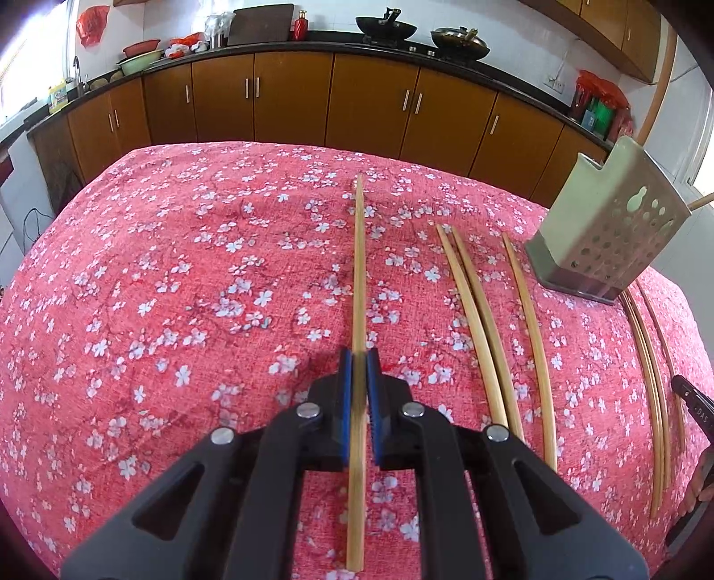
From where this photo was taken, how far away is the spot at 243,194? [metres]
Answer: Maybe 0.202 metres.
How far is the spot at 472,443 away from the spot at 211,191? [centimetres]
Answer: Just about 24.7 centimetres.
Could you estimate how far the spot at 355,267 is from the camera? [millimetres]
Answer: Close to 166 millimetres.
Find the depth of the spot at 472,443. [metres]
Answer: Its depth is about 0.068 metres.
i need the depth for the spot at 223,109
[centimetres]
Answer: Close to 108.5 centimetres.
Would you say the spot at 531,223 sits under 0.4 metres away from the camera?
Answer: yes
